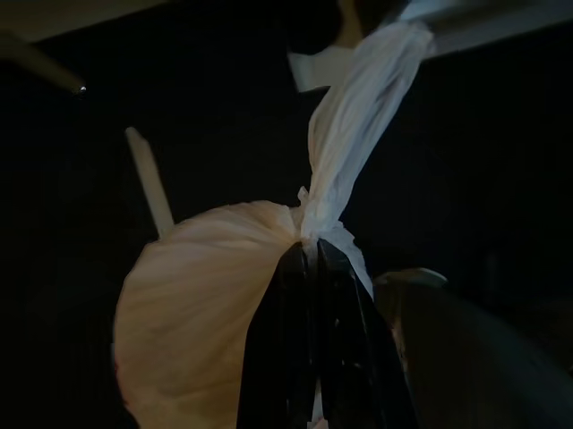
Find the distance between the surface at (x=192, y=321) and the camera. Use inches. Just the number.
4.7
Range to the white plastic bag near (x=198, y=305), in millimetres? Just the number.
121
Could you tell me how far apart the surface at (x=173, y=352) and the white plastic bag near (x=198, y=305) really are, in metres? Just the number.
0.016
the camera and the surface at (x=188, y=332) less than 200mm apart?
Yes.
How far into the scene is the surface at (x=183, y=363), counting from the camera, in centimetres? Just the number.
11.2
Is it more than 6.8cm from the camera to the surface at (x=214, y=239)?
Yes.
